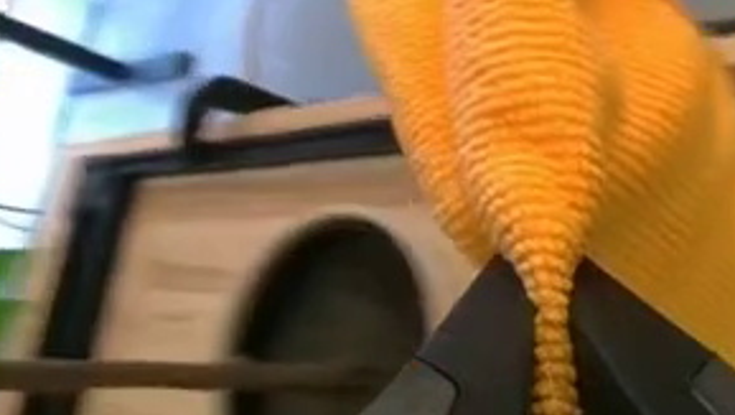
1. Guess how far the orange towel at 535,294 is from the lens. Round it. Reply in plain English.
The orange towel at 535,294 sits about 0.09 metres away.
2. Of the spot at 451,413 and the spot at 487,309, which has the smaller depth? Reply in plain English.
The spot at 451,413 is nearer.
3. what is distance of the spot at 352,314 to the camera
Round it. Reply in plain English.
0.34 metres.
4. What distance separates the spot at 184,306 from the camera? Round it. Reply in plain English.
About 0.64 metres.
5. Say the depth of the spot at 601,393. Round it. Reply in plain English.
Roughly 0.07 metres.
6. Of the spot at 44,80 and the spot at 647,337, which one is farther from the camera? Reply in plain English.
The spot at 44,80 lies farther out.
